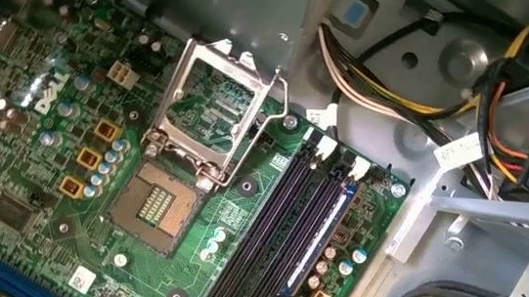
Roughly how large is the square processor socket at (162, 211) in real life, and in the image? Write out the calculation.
True span ≈ 4.0 cm
Edge pixels: (125, 188), (186, 226)
Apparent span = √((186 − 125)² + (226 − 188)²) = 72 px
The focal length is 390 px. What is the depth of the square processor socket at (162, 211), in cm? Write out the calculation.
Distance = focal length × true span / apparent span = 390 × 4.0 / 72 = 21.7 cm
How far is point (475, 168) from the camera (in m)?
0.212
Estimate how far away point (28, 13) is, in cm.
20.8
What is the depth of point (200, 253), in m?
0.217
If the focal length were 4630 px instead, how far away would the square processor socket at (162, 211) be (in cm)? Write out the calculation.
Distance = focal length × true span / apparent span = 4630 × 4.0 / 72 = 257.2 cm
